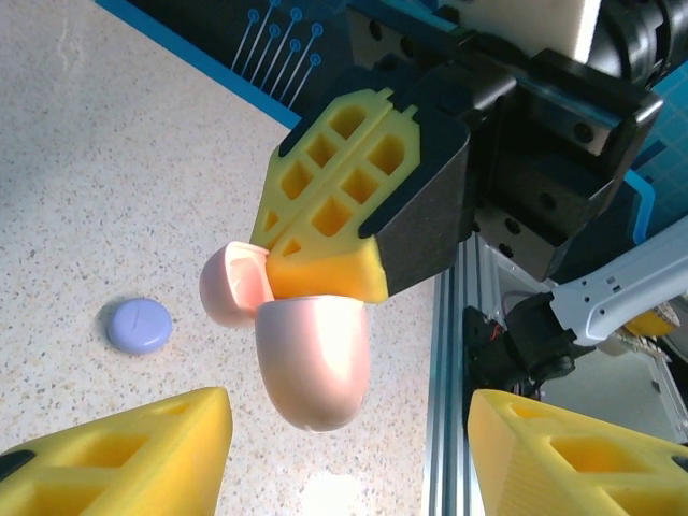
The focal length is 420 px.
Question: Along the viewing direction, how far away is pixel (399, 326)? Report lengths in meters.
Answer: 0.530 m

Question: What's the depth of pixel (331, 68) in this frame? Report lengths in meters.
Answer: 0.650 m

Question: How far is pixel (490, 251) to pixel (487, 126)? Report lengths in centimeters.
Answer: 69.8 cm

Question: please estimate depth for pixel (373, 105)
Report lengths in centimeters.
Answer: 12.2 cm

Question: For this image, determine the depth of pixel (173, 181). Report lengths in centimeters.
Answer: 47.5 cm

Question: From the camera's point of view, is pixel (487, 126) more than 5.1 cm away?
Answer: Yes

